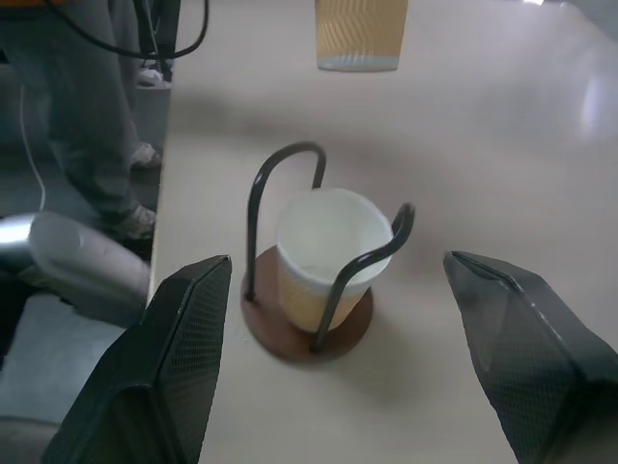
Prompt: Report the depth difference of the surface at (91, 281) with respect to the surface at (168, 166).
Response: About 85mm

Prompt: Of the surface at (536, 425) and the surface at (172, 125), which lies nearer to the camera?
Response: The surface at (536, 425)

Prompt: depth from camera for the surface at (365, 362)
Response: About 278mm

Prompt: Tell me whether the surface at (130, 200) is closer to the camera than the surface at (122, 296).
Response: No

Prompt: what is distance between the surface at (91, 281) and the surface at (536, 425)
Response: About 486mm

